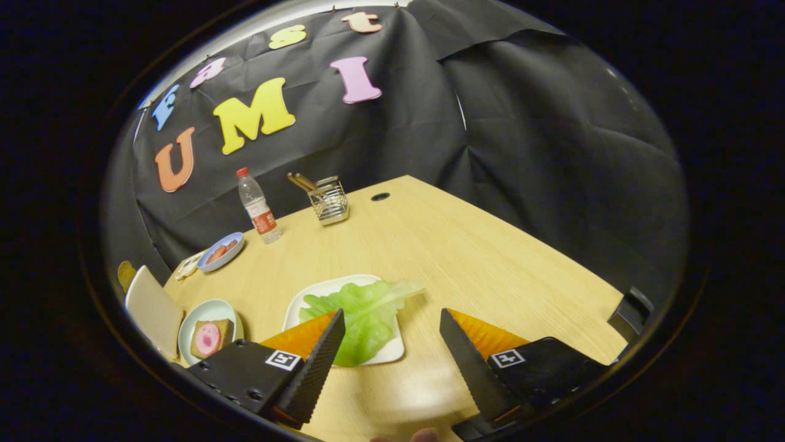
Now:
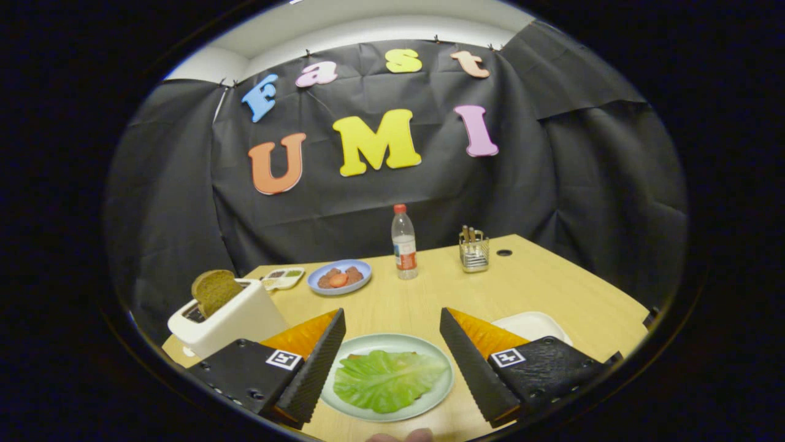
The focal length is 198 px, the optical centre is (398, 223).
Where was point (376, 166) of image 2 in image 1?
[253, 136]
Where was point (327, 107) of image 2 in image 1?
[210, 97]
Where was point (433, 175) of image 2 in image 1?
[308, 130]
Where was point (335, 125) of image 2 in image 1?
[215, 111]
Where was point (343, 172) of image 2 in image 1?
[225, 150]
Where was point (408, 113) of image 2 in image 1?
[281, 80]
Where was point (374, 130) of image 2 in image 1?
[248, 104]
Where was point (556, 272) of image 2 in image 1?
[433, 217]
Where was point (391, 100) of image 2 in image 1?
[267, 73]
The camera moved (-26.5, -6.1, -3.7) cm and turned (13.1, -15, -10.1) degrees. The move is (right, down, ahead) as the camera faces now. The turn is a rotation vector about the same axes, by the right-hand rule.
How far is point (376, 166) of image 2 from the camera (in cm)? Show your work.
Same point in image 1: (253, 136)
Lens distortion: too large to triangulate
Depth by eye ≈ 82.0 cm
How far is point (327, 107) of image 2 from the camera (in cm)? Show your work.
Same point in image 1: (210, 97)
Lens distortion: too large to triangulate
Depth by eye ≈ 73.6 cm
